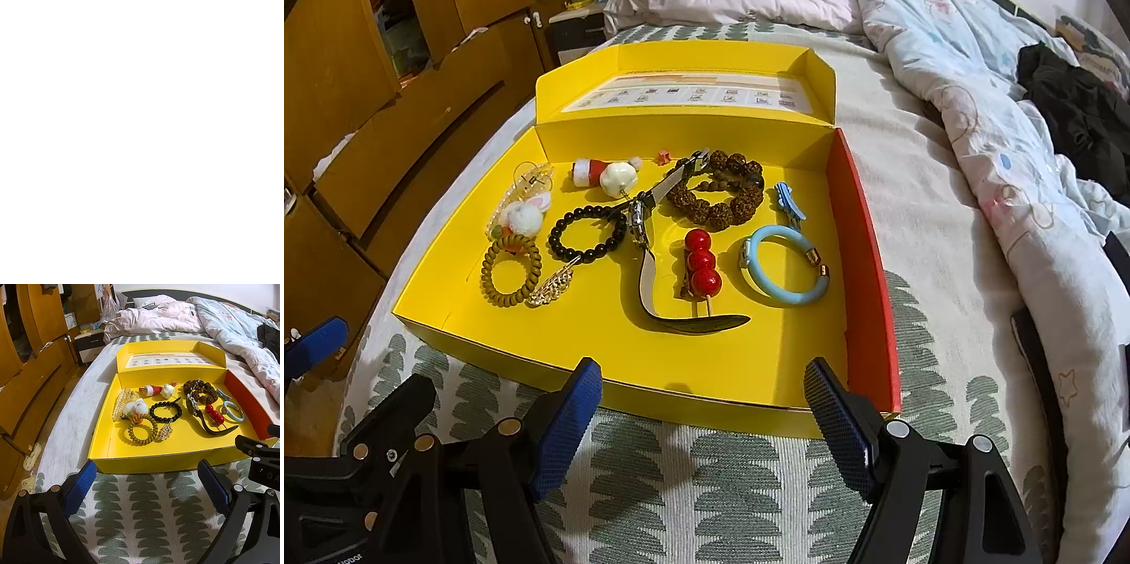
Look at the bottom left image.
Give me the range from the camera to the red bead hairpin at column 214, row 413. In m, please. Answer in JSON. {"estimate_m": 0.238}
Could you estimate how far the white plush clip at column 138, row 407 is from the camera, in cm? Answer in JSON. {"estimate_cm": 25.3}
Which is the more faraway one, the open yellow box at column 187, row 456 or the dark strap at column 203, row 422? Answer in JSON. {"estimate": "dark strap"}
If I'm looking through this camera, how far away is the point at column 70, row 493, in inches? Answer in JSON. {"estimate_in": 2.6}
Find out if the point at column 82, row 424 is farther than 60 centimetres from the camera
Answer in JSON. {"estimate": false}
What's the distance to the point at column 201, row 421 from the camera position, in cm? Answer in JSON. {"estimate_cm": 23.4}
